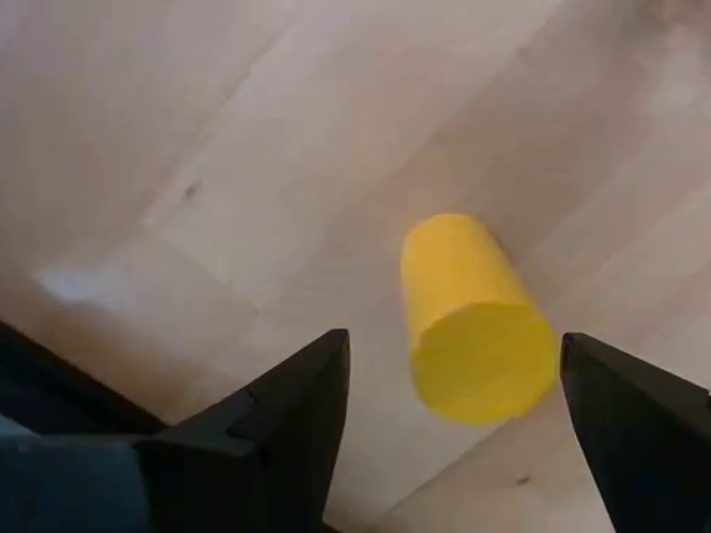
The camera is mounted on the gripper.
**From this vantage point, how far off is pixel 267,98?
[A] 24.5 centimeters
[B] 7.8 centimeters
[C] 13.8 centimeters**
C

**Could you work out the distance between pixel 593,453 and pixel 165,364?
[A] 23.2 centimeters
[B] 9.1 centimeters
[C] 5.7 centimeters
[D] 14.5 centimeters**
D

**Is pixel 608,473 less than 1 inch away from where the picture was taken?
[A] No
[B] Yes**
A

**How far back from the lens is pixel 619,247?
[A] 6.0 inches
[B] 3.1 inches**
A

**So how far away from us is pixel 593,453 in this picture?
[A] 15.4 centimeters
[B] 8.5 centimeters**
B

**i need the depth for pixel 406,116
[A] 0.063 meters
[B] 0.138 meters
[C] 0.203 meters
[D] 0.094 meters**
B

